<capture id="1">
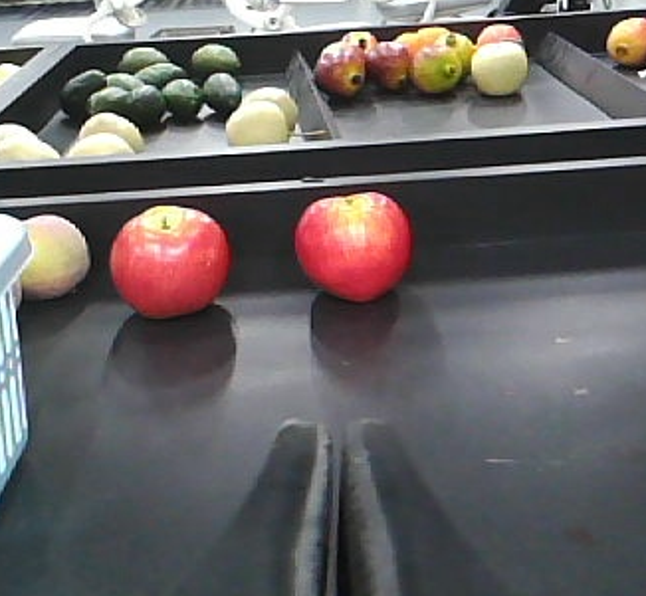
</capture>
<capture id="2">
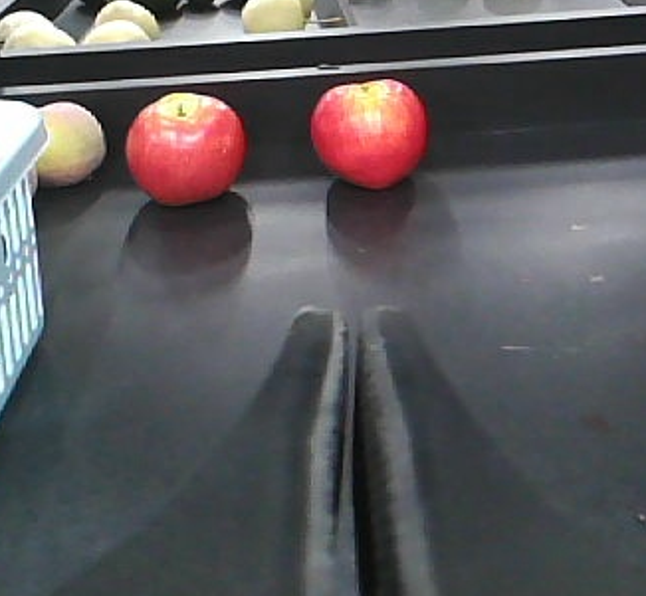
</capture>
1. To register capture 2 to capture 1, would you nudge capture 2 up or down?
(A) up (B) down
(B)
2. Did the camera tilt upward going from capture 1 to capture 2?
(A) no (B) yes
(A)
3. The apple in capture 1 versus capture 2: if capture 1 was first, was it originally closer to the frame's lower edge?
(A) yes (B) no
(A)
